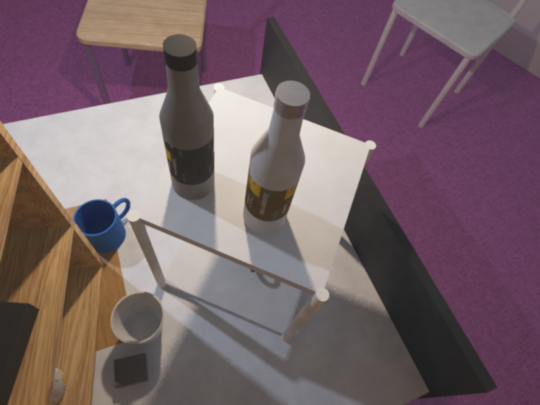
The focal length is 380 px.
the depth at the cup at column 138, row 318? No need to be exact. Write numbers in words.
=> seventy-three centimetres
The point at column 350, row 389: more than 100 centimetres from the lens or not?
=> no
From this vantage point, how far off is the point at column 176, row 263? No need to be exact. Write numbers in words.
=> seventy-seven centimetres
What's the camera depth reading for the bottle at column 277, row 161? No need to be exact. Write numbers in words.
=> thirty-eight centimetres
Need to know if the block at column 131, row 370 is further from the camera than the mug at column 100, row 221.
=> no
